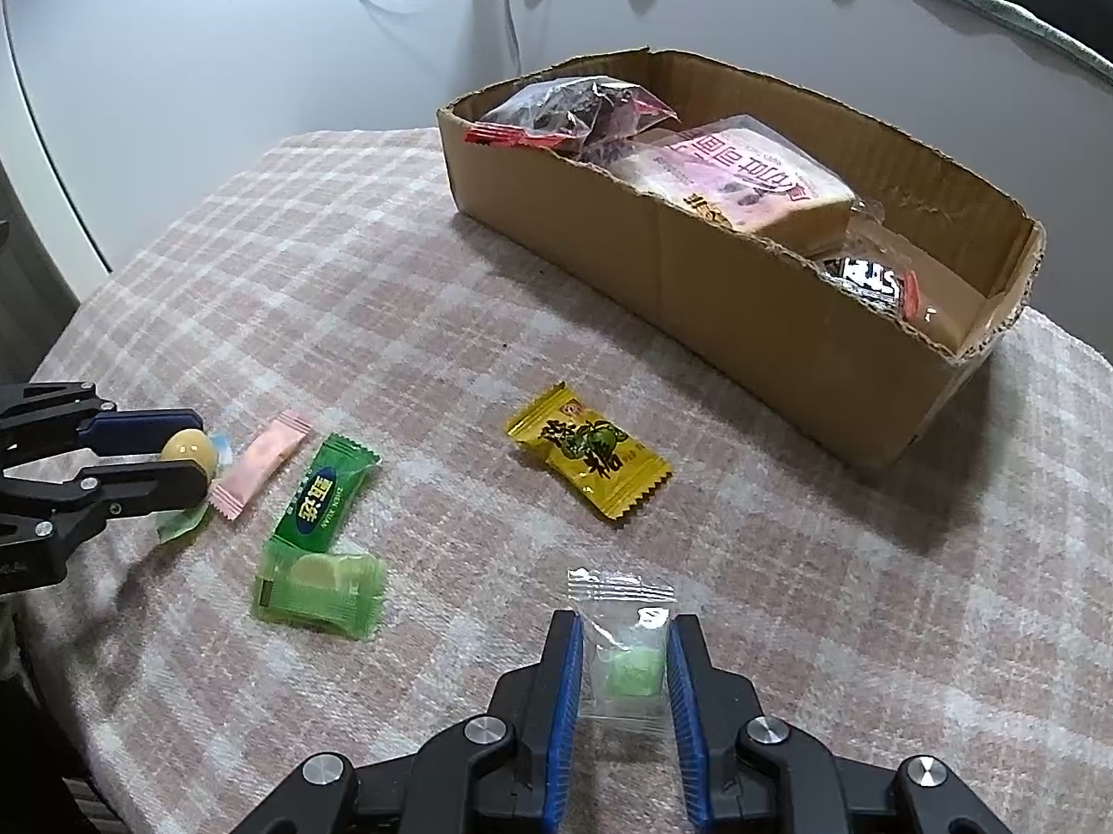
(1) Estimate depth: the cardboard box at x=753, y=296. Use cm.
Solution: It's 14.7 cm away.
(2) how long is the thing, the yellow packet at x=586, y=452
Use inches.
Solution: 1.9 in, roughly.
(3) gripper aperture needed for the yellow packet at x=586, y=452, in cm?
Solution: 2.4 cm or so.
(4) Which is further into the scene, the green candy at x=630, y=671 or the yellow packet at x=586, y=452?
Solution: The yellow packet is deeper.
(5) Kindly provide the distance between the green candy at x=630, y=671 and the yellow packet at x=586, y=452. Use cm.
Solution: I get 7.0 cm.
